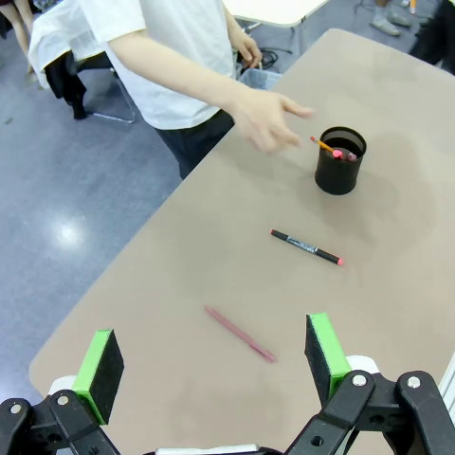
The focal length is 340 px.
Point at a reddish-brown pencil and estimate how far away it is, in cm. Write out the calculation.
Position in the image: (239, 335)
Edge pixels: (205, 306), (275, 362)
Apparent span = sqrt((275 - 205)^2 + (362 - 306)^2) = 90 px
Actual span: about 14.5 cm
Distance = focal length * actual span / apparent span = 340 * 14.5 / 90 = 54.8 cm
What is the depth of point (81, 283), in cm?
168.1
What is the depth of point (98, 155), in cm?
208.2
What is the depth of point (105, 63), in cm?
186.9
